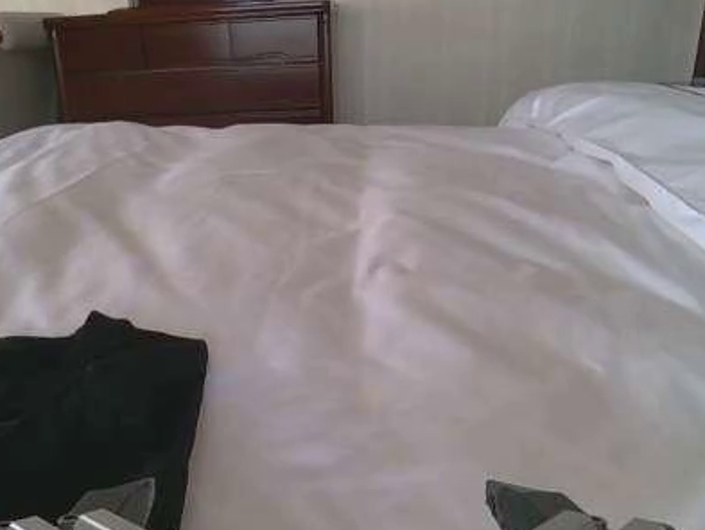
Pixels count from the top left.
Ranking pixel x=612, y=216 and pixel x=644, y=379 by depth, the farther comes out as pixel x=612, y=216.
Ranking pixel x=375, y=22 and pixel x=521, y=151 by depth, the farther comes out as pixel x=375, y=22.
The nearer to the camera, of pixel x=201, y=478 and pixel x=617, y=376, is pixel x=201, y=478.
